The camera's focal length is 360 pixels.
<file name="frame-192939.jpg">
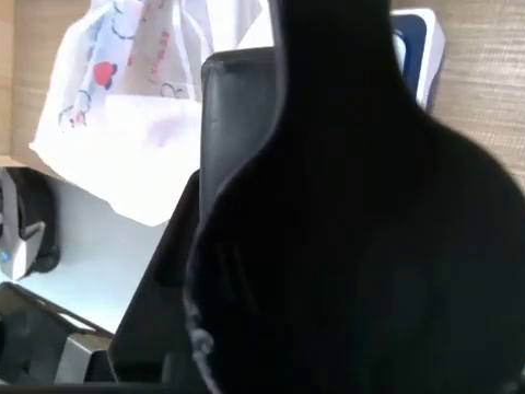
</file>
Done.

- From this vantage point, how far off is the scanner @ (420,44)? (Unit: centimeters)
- 26.3 cm
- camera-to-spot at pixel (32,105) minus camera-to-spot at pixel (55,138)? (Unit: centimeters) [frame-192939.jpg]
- 23.0 cm
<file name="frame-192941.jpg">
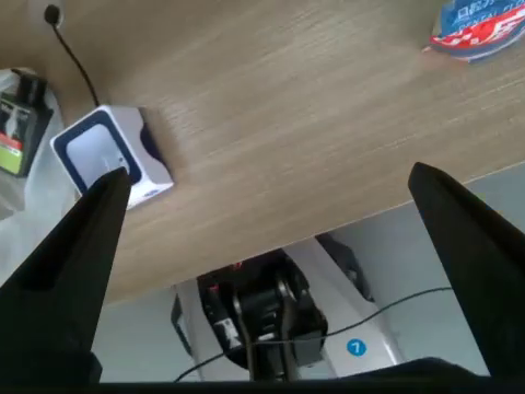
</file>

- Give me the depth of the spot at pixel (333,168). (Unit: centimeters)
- 39.9 cm
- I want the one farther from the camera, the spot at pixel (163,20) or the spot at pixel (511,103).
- The spot at pixel (163,20)
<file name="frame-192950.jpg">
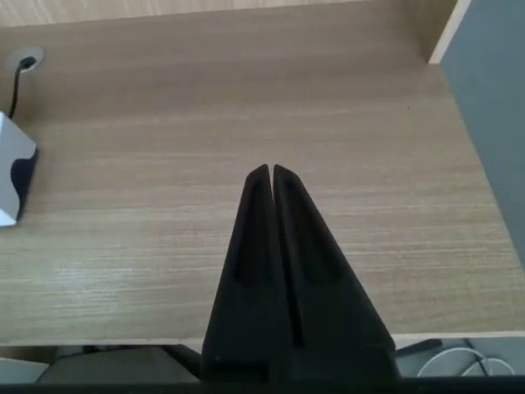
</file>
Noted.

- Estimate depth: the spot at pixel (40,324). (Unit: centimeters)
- 31.3 cm
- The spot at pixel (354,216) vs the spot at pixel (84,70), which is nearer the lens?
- The spot at pixel (354,216)
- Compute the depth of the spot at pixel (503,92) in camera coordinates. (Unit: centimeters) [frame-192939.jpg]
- 26.8 cm
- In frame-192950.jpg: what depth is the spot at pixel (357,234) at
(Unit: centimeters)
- 36.2 cm
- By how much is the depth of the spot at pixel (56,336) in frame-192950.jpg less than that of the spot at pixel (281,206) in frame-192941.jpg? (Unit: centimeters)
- 10.7 cm
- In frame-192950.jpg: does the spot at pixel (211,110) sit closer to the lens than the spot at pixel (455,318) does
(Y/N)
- N
